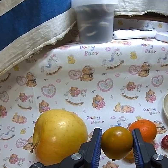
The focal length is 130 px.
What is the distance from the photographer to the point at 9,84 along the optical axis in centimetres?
29.0

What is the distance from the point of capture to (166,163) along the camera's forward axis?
0.187ft

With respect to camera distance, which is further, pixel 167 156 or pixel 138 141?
pixel 167 156

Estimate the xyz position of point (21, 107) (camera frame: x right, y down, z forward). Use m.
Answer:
(-0.163, 0.055, 0.308)

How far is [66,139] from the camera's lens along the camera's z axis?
0.152 meters

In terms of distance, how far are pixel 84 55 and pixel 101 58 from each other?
36 mm

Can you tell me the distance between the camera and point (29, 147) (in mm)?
225

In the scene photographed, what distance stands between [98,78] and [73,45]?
0.300 feet

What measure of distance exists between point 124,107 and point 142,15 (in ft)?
0.923

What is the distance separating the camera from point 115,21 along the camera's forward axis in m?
0.349

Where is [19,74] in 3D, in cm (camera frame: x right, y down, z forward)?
(-15.2, -2.4, 28.4)

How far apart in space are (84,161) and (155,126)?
163mm

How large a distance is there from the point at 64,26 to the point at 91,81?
13.5cm

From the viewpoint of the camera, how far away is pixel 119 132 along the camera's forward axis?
100 millimetres

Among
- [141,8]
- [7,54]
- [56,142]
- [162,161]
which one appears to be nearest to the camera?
[162,161]

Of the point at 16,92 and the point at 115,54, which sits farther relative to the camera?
the point at 16,92

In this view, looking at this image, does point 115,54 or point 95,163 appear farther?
point 115,54

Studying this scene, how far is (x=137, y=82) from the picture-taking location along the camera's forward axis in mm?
291

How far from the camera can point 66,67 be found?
0.906ft

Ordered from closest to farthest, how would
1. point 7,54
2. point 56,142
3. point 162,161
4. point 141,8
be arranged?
point 162,161 → point 56,142 → point 7,54 → point 141,8

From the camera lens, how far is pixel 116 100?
11.84 inches

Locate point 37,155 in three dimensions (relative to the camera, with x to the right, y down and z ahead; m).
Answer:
(-0.068, 0.092, 0.152)

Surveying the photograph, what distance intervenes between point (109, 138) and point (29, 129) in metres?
0.234
